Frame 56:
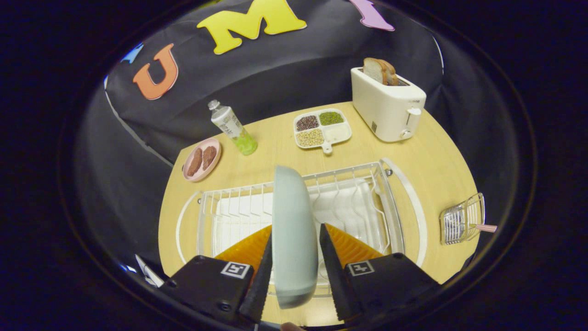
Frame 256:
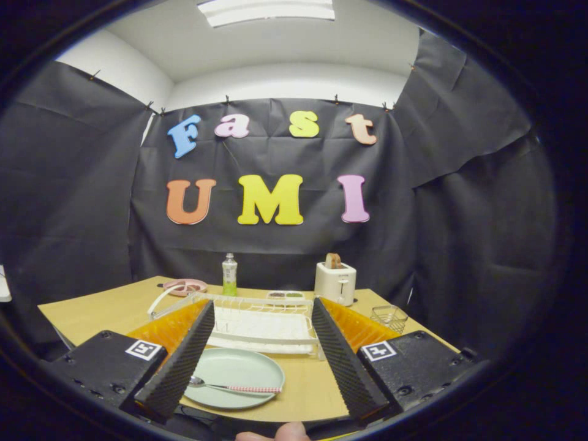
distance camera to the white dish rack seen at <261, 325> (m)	0.457
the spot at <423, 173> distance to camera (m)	0.911
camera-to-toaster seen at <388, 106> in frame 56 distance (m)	0.241
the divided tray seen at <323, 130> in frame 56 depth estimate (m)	0.409
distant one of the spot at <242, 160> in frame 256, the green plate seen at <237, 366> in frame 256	spot at <242, 160> in frame 256
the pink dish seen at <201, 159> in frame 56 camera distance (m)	0.489
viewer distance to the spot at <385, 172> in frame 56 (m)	0.230
